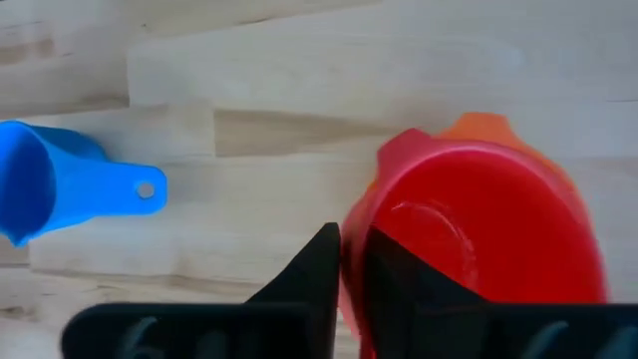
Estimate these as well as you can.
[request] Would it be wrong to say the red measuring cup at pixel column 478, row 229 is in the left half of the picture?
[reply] yes
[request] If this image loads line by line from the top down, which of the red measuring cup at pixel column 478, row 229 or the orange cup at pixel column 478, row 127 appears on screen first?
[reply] the orange cup
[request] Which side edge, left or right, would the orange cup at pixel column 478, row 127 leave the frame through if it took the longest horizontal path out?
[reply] left
